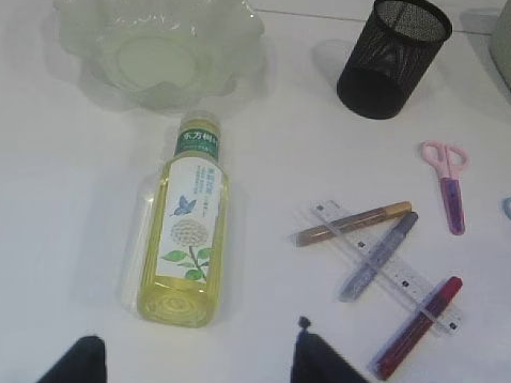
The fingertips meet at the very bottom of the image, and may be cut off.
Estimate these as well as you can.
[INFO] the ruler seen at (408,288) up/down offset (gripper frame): The gripper should go 14 centimetres down.
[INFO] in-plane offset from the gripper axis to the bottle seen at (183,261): 1 centimetre left, 8 centimetres down.
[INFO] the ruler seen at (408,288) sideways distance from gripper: 19 centimetres right.
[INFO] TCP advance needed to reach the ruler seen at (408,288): 31 centimetres.
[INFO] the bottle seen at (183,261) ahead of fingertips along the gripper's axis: 25 centimetres.
